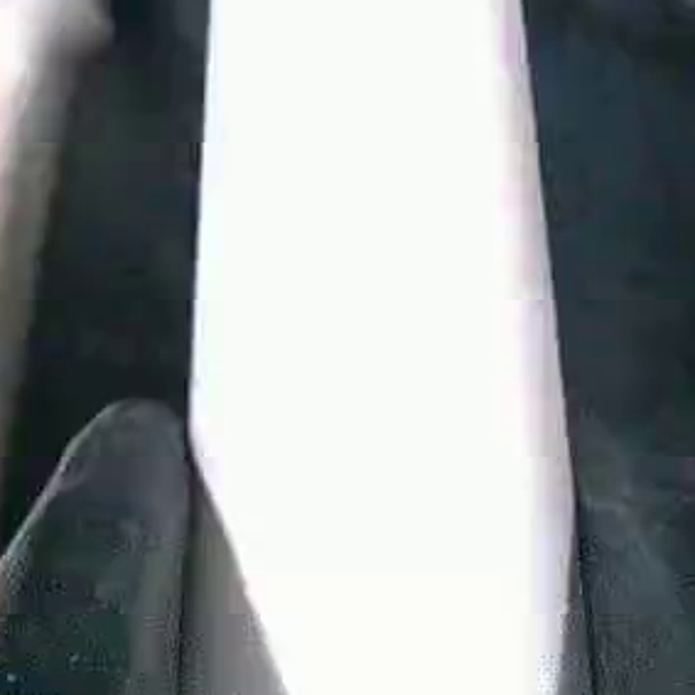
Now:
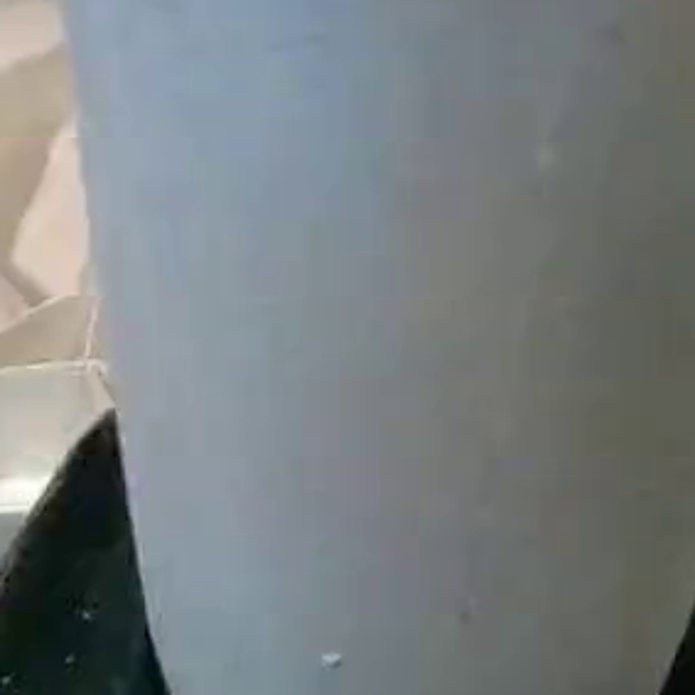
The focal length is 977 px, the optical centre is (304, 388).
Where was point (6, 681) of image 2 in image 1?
on the gripper
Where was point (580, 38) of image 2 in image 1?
out of view
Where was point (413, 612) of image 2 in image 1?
out of view
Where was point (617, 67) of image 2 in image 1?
out of view
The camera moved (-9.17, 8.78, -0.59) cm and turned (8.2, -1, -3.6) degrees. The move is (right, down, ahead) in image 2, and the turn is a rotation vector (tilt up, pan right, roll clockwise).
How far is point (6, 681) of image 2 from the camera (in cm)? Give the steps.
Same point in image 1: it moves with the camera, so can't triangulate
Estimated depth ≈ 6.4 cm
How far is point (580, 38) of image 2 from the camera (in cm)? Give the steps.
Same point in image 1: out of view, so can't triangulate
Estimated depth ≈ 4.1 cm
